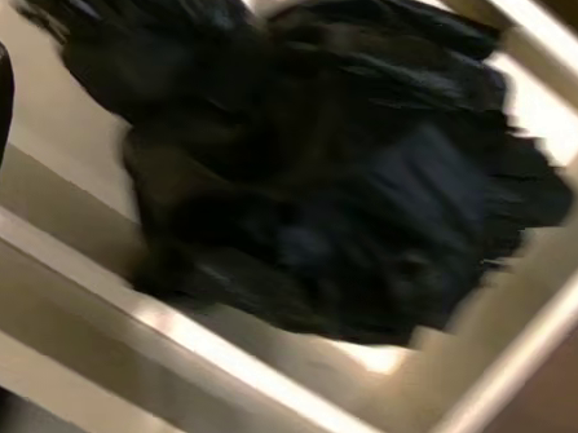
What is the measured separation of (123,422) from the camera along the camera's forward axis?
0.301m

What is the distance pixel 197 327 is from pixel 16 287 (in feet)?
0.261

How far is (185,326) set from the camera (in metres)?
0.353

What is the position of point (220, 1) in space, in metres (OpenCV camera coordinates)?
(-0.026, -0.081, 0.312)

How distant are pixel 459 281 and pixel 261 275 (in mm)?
73

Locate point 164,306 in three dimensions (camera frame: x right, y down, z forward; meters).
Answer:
(-0.051, 0.036, 0.348)

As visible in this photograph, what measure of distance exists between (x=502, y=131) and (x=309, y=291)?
0.090m

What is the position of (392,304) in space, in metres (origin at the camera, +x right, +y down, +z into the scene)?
(0.038, 0.032, 0.321)

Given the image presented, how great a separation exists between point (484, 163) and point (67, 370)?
162 millimetres

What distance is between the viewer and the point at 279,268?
1.017 ft

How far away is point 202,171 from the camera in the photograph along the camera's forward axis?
0.986 ft

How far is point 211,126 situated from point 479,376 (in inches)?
6.95

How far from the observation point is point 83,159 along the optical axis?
368mm

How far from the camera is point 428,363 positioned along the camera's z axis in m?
0.407

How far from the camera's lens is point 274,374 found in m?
0.376

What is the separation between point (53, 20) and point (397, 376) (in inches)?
9.03

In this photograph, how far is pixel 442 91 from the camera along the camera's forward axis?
0.296m

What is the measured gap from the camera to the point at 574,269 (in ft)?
1.249
